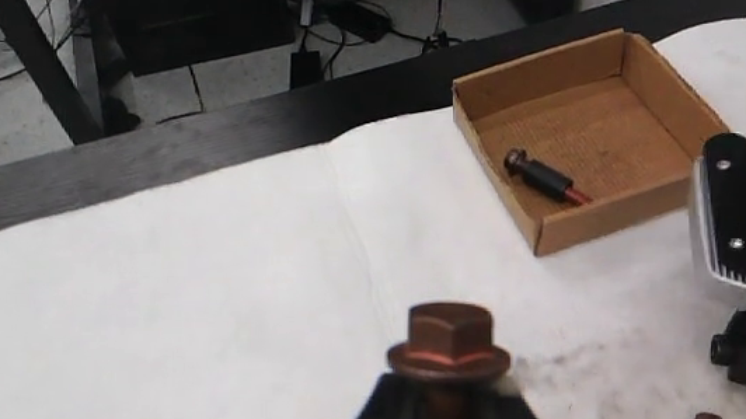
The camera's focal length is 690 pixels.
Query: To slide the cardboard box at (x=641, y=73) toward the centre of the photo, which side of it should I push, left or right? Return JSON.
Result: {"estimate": "right"}
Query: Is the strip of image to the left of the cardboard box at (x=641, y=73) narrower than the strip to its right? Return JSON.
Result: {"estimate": "no"}
